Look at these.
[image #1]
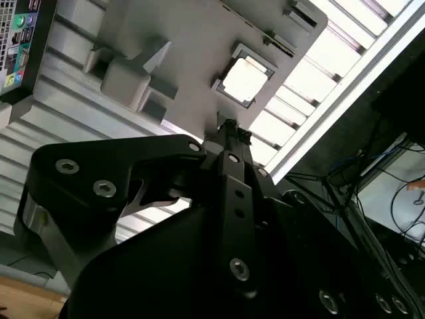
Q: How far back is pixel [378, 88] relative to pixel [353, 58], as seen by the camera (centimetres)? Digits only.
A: 86.3
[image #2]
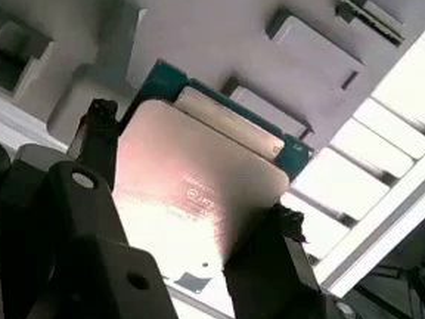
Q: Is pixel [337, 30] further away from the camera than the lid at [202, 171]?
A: yes
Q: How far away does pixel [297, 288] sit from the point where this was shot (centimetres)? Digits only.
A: 12.7
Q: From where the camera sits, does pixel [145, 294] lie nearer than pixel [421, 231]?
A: yes
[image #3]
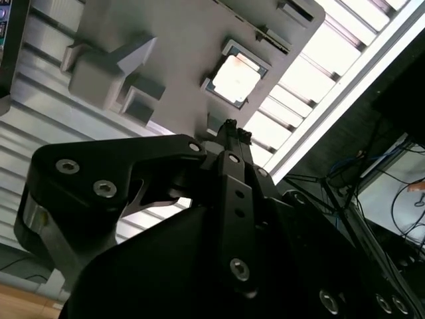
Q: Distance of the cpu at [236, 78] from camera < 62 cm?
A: yes
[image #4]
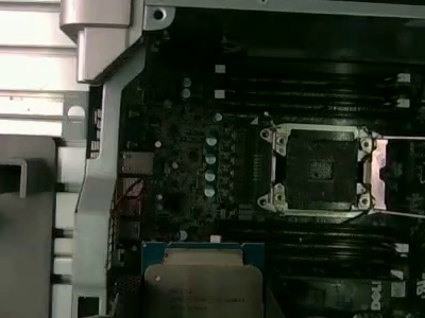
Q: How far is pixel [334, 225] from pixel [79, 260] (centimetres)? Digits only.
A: 23.1
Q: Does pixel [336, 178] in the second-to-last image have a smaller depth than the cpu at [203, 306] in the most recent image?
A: no
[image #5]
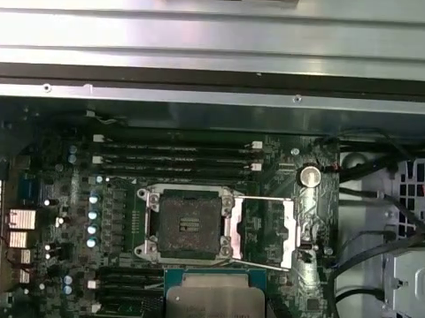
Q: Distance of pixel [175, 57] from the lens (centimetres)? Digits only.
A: 37.0
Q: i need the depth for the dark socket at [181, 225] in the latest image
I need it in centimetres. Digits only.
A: 33.3
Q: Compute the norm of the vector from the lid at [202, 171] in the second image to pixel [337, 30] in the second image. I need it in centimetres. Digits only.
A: 23.7
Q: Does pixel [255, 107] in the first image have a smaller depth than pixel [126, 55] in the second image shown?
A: no
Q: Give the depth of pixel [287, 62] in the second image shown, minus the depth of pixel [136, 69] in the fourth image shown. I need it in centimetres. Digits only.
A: 15.0
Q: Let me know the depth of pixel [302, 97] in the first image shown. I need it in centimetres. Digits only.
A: 34.8
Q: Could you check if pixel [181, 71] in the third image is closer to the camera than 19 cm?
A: no
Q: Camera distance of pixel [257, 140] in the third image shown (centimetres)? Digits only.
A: 35.8
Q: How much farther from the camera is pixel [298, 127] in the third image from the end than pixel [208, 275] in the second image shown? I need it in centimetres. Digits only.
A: 18.9
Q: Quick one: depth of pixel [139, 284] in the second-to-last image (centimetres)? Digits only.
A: 15.0
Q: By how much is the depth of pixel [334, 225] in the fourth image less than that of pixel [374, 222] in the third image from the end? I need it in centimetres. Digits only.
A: 105.8
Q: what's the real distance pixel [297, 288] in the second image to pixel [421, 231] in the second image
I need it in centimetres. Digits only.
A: 143.7
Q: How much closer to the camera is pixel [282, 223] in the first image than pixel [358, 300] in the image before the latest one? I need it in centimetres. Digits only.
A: 27.7
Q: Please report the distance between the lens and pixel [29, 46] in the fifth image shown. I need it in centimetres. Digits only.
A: 36.1
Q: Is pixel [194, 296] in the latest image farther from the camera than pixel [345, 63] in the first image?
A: no
